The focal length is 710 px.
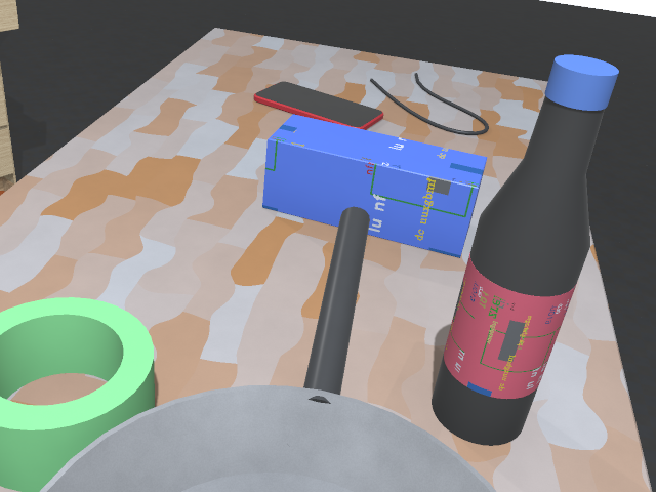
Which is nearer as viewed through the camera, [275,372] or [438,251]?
[275,372]

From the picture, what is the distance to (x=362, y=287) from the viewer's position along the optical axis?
57.1 centimetres

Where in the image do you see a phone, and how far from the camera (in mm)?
(318, 106), 868 mm

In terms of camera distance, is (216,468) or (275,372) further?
(275,372)

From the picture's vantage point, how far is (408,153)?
2.066 feet

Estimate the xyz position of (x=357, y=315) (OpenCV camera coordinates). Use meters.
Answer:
(0.022, 0.052, 0.540)

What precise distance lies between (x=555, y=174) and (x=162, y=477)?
257 mm

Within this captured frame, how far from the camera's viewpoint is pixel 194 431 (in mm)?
387

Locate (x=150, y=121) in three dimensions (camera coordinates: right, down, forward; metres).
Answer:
(-0.200, -0.140, 0.796)

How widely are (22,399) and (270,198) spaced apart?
0.294m

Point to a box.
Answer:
(373, 180)

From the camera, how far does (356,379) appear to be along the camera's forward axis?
0.480m

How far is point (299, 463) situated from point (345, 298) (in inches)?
4.28

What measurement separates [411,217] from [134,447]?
331mm

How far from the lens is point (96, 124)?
77.3 centimetres

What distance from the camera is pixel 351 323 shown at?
0.451 metres

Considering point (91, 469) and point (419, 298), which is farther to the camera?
point (419, 298)

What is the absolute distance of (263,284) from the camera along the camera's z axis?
559 mm

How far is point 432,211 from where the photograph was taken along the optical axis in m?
0.610
